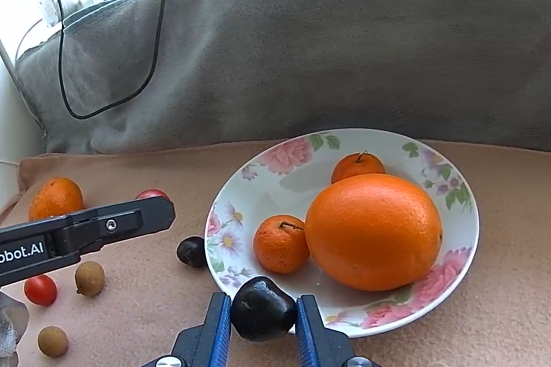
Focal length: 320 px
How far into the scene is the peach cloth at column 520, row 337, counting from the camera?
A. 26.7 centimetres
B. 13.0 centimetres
B.
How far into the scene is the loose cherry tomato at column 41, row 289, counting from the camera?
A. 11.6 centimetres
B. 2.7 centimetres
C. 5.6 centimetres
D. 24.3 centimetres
D.
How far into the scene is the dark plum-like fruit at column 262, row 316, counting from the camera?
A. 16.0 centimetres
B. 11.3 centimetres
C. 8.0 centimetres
B.
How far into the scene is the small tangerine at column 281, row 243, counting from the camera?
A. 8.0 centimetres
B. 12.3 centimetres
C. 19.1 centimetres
C.
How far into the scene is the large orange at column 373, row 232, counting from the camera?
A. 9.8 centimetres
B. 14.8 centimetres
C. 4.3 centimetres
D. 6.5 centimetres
B.
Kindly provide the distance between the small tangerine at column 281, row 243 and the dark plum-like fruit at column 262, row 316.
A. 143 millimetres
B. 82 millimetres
B.
